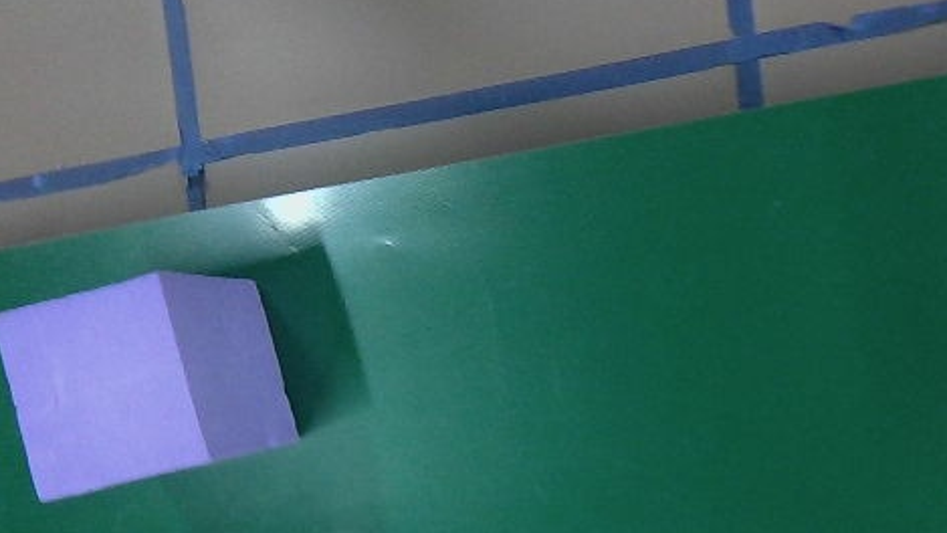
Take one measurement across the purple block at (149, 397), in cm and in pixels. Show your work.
Physical size ≈ 5.9 cm
Edges: (120, 283), (168, 471)
Size in the image = sqrt((168 - 120)^2 + (471 - 283)^2) = 194 px
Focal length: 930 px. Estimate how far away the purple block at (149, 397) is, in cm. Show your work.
Depth = focal length * physical size / size in the image = 930 * 5.9 / 194 = 28.3 cm
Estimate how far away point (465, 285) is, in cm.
32.4
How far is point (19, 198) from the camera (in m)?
0.431
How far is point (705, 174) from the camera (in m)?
0.308
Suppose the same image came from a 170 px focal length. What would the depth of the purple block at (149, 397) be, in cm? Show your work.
Depth = focal length * physical size / size in the image = 170 * 5.9 / 194 = 5.2 cm
